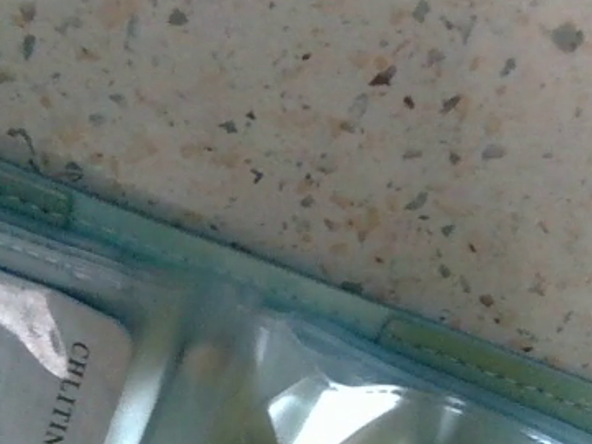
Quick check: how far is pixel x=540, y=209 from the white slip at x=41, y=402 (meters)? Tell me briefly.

Just about 0.073 metres.

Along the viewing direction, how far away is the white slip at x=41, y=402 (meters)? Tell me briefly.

Roughly 0.090 metres from the viewpoint.

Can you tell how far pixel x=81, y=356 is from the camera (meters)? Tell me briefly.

0.088 metres from the camera.

